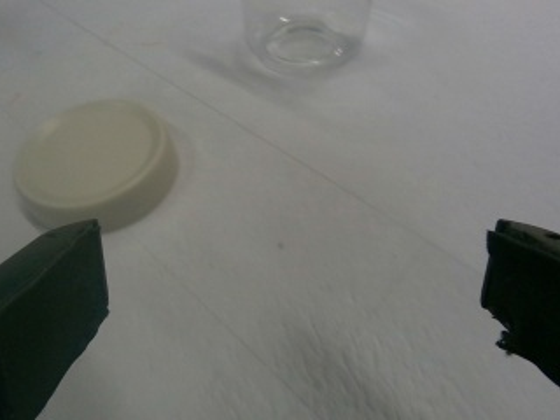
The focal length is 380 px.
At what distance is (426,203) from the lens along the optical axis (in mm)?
196

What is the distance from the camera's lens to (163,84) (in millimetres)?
256

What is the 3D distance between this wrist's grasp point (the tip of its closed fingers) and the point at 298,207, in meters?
0.083

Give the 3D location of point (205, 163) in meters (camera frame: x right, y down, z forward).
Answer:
(-0.042, -0.026, 0.213)

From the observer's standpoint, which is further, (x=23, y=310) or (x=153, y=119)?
(x=153, y=119)

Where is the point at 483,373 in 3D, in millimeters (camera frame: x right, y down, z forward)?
(78, 62, 149)

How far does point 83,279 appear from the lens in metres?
0.076

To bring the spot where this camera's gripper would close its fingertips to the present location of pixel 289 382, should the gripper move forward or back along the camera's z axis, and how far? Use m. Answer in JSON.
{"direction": "forward", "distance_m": 0.033}

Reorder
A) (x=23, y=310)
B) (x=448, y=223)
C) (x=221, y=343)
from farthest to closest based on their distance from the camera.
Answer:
1. (x=448, y=223)
2. (x=221, y=343)
3. (x=23, y=310)

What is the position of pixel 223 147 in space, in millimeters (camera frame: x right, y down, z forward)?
(-33, -36, 220)

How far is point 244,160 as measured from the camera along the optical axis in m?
0.214

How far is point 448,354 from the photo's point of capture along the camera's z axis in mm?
153

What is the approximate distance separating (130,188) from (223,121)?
0.261 ft

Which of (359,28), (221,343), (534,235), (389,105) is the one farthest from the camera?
(359,28)

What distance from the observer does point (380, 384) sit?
0.146 meters

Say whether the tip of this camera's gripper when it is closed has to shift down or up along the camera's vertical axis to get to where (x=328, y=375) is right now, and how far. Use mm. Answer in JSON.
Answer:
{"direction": "down", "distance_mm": 57}

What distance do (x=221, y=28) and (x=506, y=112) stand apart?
0.212 meters

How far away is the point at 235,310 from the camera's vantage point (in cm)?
16.3

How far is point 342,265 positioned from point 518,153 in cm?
12.5

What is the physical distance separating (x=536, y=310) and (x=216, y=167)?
165 mm

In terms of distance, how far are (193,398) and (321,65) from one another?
22.2 centimetres

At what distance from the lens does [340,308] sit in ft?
0.536

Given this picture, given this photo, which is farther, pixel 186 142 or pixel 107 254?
pixel 186 142

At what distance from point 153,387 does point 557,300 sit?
13.4 centimetres

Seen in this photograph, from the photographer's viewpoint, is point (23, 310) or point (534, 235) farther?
point (534, 235)

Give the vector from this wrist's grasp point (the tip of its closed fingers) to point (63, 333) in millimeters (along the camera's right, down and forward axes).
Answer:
(-43, 17, -43)

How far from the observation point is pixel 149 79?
25.9cm
